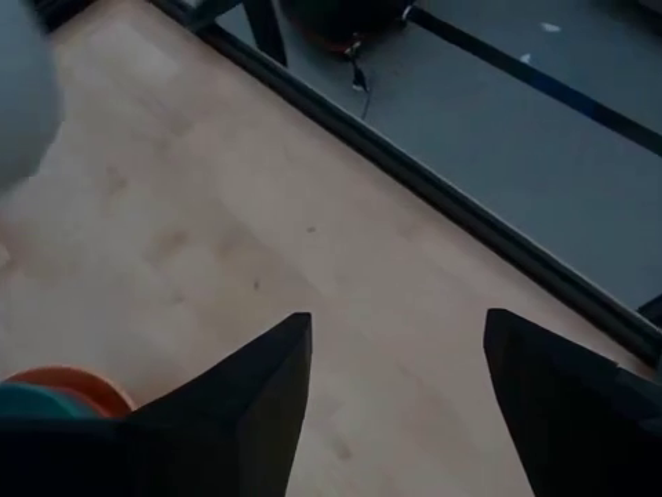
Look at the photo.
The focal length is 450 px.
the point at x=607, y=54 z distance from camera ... 159.9 centimeters.
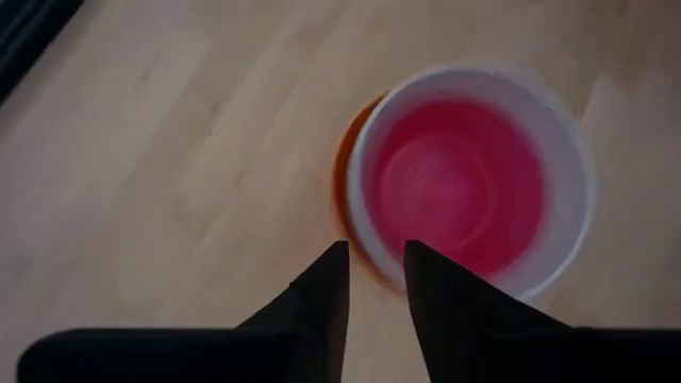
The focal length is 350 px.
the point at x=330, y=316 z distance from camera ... 6.1 centimeters.
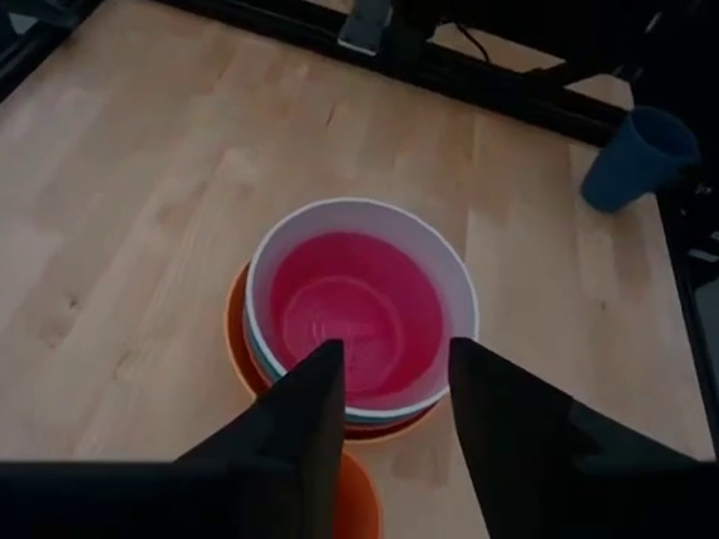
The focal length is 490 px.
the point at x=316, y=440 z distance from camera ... 6.5 centimeters.
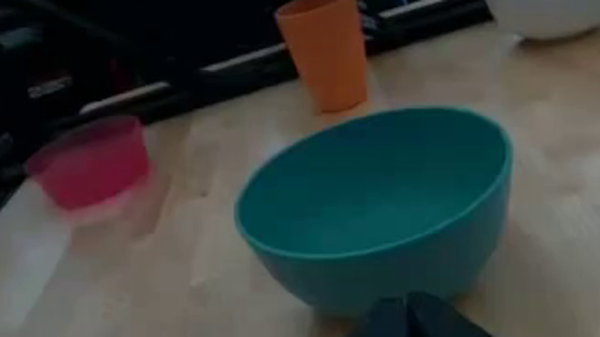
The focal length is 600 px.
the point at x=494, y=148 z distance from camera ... 30.1 centimeters.
